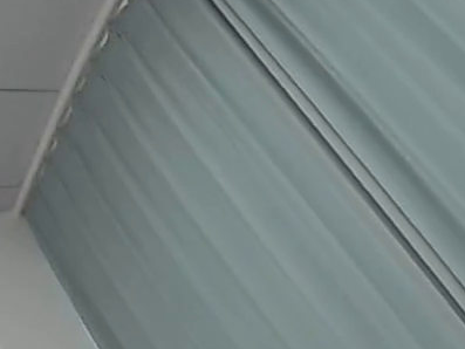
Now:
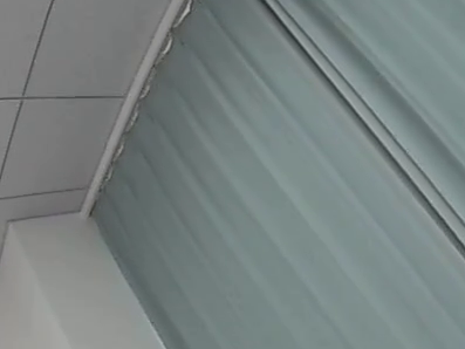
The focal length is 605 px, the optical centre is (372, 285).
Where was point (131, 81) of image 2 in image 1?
[66, 74]
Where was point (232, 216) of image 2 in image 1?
[168, 213]
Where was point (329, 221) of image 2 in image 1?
[269, 218]
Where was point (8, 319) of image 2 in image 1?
out of view
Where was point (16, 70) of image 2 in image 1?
out of view
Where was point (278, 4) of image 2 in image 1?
out of view
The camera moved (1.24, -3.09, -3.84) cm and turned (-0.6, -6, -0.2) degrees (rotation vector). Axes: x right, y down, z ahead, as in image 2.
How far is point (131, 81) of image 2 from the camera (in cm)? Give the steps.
Match in image 1: (66, 74)
Lens distortion: too large to triangulate
Depth ≈ 259.6 cm
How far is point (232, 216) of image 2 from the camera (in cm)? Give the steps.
Match in image 1: (168, 213)
Lens distortion: too large to triangulate
Depth ≈ 242.0 cm
